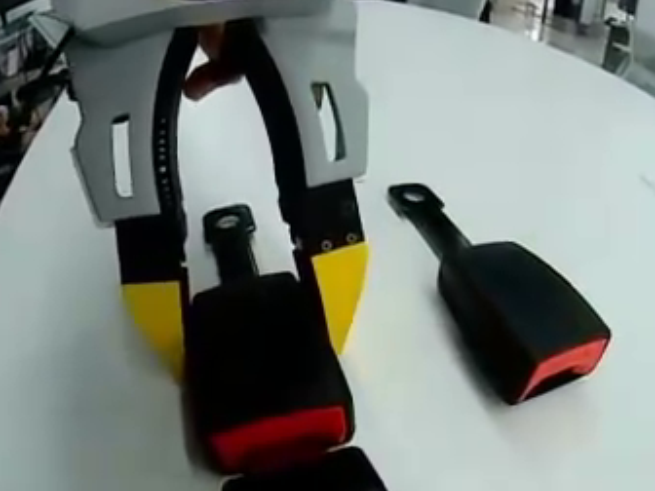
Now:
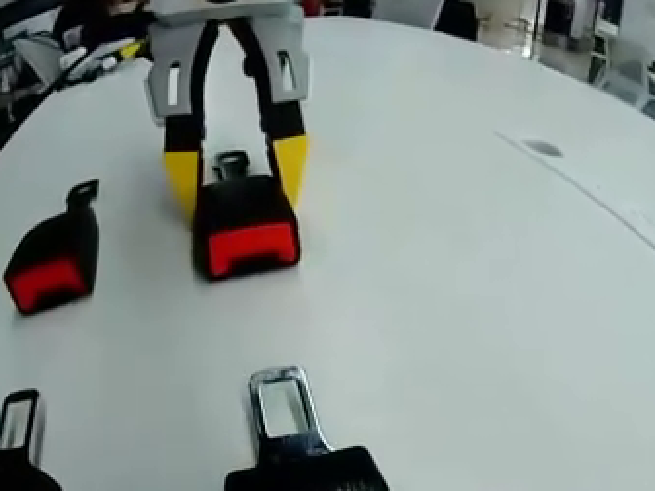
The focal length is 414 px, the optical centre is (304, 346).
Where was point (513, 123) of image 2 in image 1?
[636, 159]
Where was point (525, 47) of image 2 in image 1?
[533, 31]
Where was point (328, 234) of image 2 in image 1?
hidden
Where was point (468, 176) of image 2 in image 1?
[651, 243]
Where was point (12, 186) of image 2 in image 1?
[66, 195]
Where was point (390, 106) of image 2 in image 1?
[527, 127]
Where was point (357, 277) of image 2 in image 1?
[640, 398]
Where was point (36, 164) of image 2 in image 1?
hidden
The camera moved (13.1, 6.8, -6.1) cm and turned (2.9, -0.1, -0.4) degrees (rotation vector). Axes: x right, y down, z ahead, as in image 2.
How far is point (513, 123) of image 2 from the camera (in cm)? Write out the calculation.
In image 1: (636, 159)
Lens distortion: too large to triangulate
Estimated depth ≈ 38.1 cm
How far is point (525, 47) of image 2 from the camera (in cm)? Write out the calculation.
In image 1: (533, 31)
Lens distortion: too large to triangulate
Estimated depth ≈ 360.8 cm
